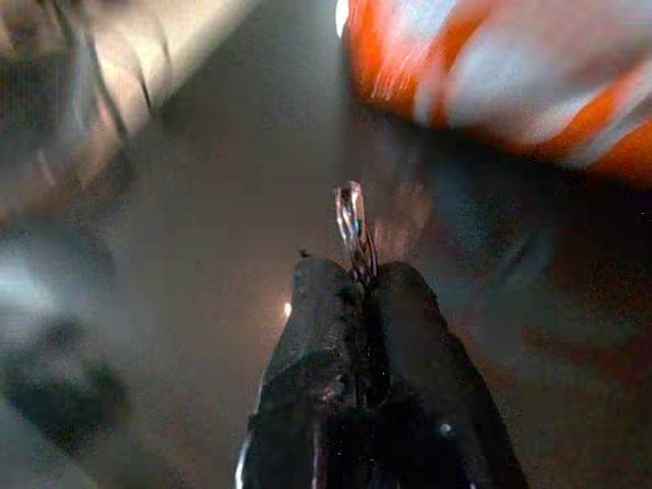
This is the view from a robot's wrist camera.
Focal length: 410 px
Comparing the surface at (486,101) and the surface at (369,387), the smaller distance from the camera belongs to the surface at (369,387).
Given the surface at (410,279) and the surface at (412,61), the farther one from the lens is the surface at (412,61).
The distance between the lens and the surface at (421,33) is 13.4cm.
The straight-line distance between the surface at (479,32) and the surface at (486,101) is 2.3cm.
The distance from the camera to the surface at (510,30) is 11.0cm.
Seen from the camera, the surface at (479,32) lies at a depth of 11.7cm.
